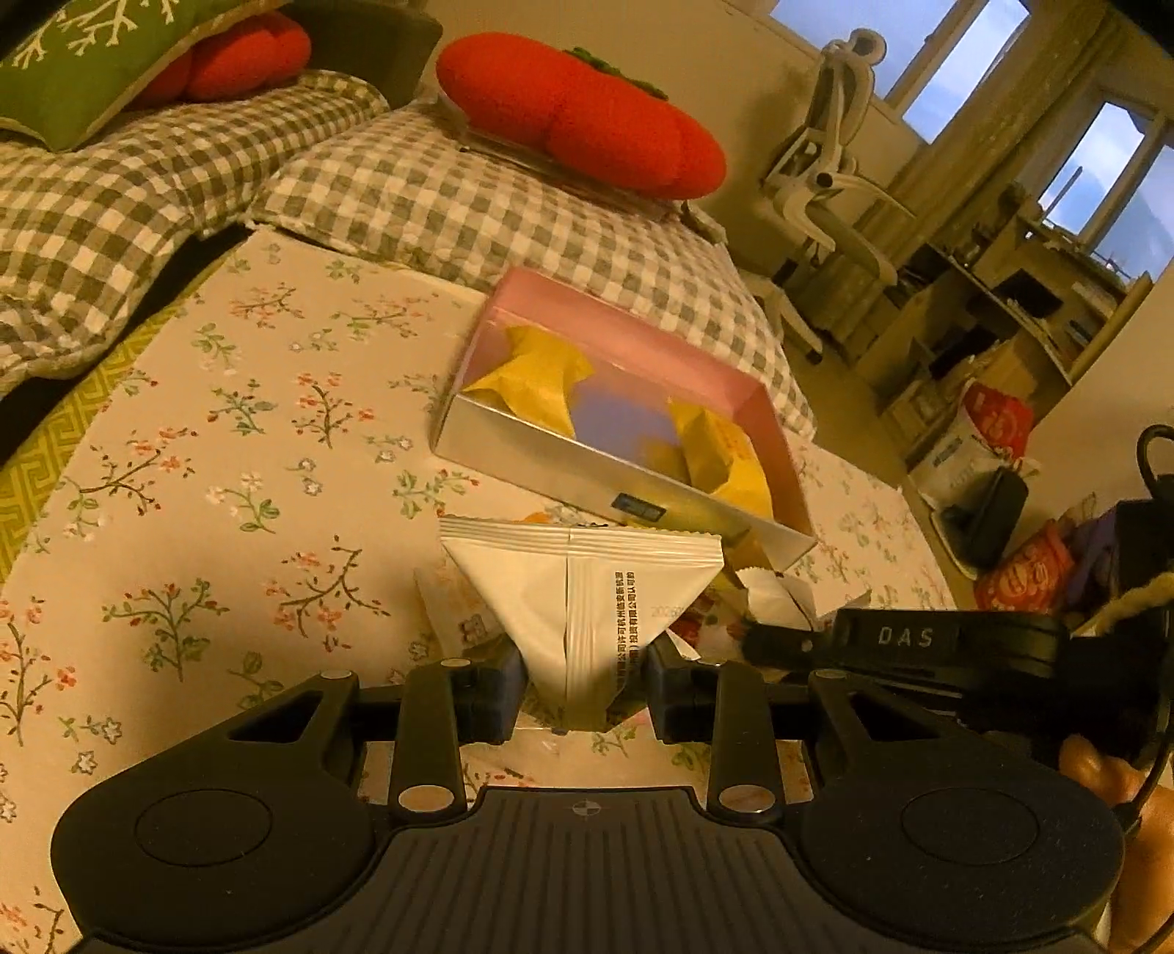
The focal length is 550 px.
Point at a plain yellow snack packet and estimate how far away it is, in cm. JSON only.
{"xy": [719, 452], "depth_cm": 36.0}
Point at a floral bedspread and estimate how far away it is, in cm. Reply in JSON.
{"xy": [234, 531], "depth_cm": 21.1}
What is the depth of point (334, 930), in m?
0.037
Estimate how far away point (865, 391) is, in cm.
208.1
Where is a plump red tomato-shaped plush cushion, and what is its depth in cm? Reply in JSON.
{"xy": [523, 91], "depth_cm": 41.3}
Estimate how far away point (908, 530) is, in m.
0.568
